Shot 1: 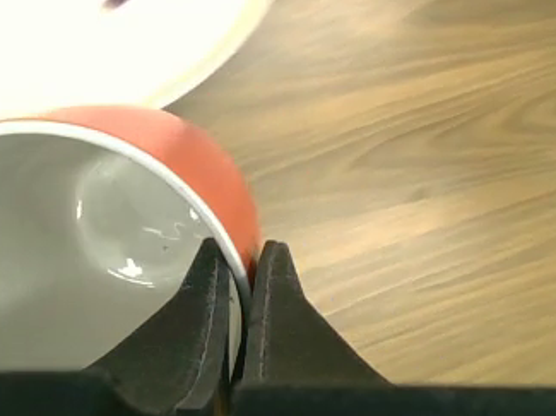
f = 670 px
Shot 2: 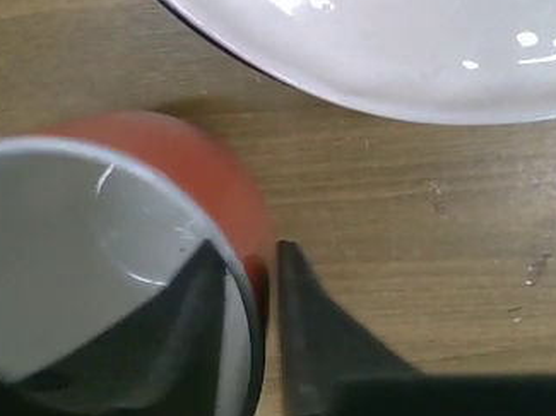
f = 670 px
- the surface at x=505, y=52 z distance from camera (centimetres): 15.9
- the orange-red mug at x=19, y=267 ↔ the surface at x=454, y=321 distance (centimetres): 14.3
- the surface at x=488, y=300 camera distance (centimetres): 23.0
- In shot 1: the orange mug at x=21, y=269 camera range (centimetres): 17.2
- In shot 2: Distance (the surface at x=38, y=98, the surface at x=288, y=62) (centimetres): 10.3
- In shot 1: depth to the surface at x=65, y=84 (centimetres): 24.5
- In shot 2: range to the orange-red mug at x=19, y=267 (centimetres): 17.6
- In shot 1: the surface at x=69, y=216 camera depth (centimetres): 18.8
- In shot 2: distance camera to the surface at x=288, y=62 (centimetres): 16.1
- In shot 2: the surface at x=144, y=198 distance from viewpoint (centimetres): 20.7
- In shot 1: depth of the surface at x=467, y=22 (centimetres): 35.0
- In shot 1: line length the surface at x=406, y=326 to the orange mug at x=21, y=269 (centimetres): 23.0
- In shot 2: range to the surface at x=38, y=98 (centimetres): 22.2
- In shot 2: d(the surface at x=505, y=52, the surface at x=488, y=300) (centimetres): 10.1
